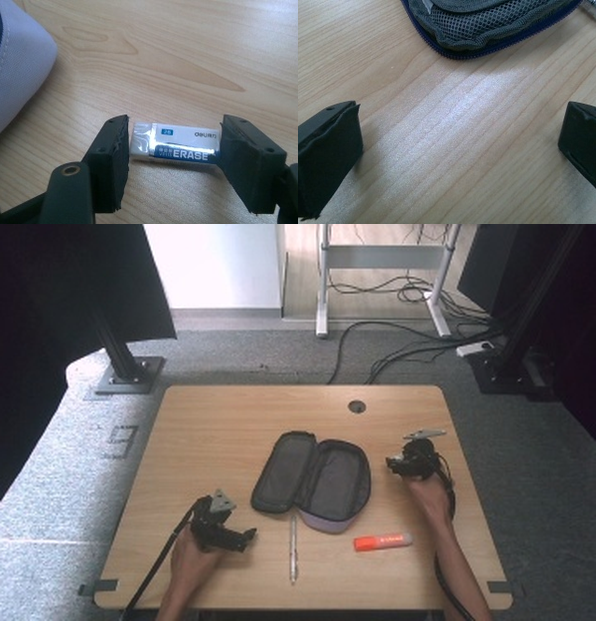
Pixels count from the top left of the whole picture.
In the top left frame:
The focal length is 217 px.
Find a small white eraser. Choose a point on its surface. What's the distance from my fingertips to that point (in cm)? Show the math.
Where the fingertips would meet: at (173, 132), depth: about 11.2 cm
Small white eraser: at (175, 144), depth: about 9.1 cm
Ahead = object depth - fingertip depth = 9.1 - 11.2 = -2.1 cm
Right of the fingertips: about -0.1 cm
Down from the fingertips: about 0.4 cm
Straight-line distance = sqrt(ahead^2 + right^2 + down^2) = sqrt((-2.1)^2 + (-0.1)^2 + 0.4^2) = 2.1 cm
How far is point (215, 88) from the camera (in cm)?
13.1
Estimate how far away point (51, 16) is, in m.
0.163
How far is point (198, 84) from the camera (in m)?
0.132
